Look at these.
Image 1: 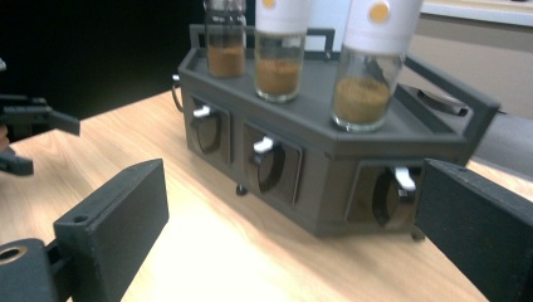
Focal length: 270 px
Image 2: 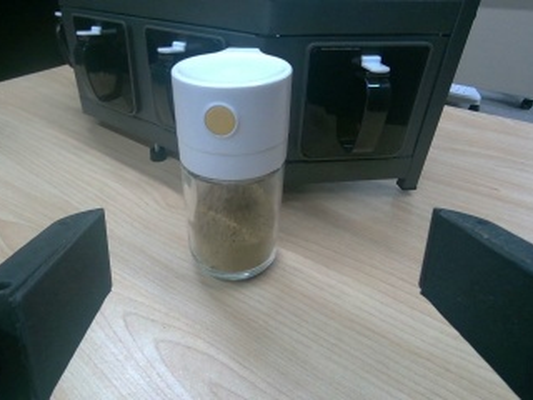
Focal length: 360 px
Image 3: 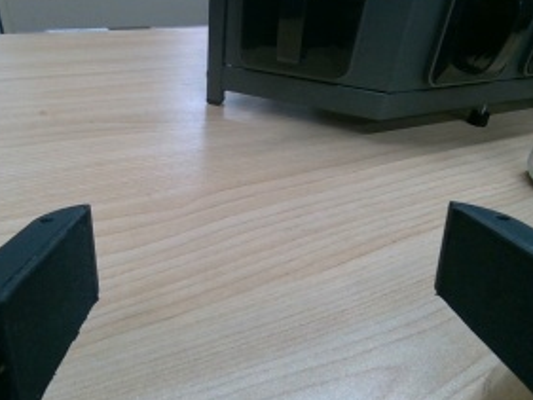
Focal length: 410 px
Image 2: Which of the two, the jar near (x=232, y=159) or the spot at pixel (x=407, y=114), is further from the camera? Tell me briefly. Looks like the spot at pixel (x=407, y=114).
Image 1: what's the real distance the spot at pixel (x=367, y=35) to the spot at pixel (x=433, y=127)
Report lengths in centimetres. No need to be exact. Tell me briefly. Around 13 cm, point to point.
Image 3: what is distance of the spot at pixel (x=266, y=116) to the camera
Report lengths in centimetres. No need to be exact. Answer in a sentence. It's 33 cm away.
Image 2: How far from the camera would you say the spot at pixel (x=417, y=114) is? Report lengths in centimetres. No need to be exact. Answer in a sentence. The spot at pixel (x=417, y=114) sits about 24 cm away.
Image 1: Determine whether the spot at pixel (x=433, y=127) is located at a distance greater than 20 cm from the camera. yes
